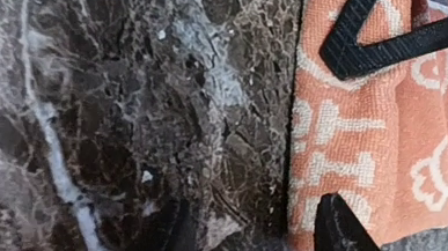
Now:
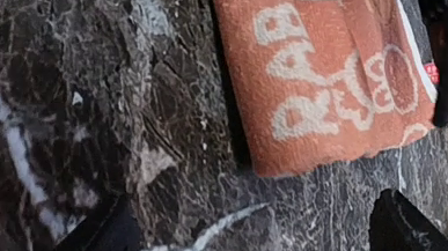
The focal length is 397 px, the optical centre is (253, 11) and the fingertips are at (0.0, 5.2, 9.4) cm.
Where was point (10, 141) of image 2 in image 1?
[80, 219]
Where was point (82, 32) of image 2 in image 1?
[153, 111]
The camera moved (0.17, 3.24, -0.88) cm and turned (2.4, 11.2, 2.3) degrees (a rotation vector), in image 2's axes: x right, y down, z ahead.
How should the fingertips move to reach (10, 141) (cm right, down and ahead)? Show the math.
Same point in image 1: (80, 219)
Lens distortion: too large to triangulate
Estimated depth ≈ 9.6 cm
Right of the camera ≈ -7.0 cm
Down from the camera ≈ 3.8 cm
Offset = (right, down, depth) − fingertips = (-7.0, 3.8, 9.6) − (0.0, 5.2, 9.4) = (-7.0, -1.4, 0.2) cm
Between the fingers? no
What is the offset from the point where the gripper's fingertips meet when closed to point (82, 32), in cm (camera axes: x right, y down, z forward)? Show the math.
Same point in image 1: (153, 111)
Lens distortion: significant, but it mostly cancels in the depth
Without the rotation = (153, 111) rotated by (-2.4, -11.2, -2.3) degrees = (68, 143)
Shift in y = 143 − 32 = 111 px
Pixels from centre = 143 − 11 = 132 px
Depth = (focal length × move down − pixels from centre × move ahead) ÷ shift = (397 × 3.24 − 132 × (-0.88)) ÷ 111 = (1286.28 − (-116.16)) ÷ 111 = 1402.44 ÷ 111 = 12.6 cm
Right of the camera ≈ -5.8 cm
Down from the camera ≈ 0.7 cm
Offset = (right, down, depth) − fingertips = (-5.8, 0.7, 12.6) − (0.0, 5.2, 9.4) = (-5.8, -4.5, 3.2) cm
Between the fingers? no
